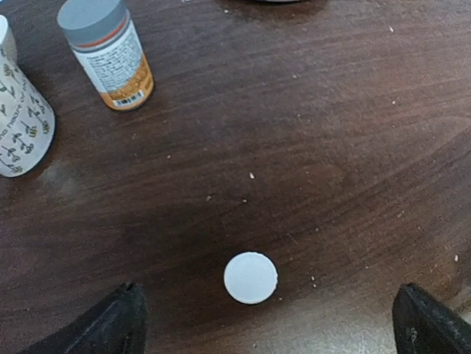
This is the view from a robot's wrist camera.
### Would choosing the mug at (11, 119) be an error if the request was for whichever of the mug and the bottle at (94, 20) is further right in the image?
yes

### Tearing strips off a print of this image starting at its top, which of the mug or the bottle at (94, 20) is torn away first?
the bottle

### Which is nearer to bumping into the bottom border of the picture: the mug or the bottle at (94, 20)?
the mug

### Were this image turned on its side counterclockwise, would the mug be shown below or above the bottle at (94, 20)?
below

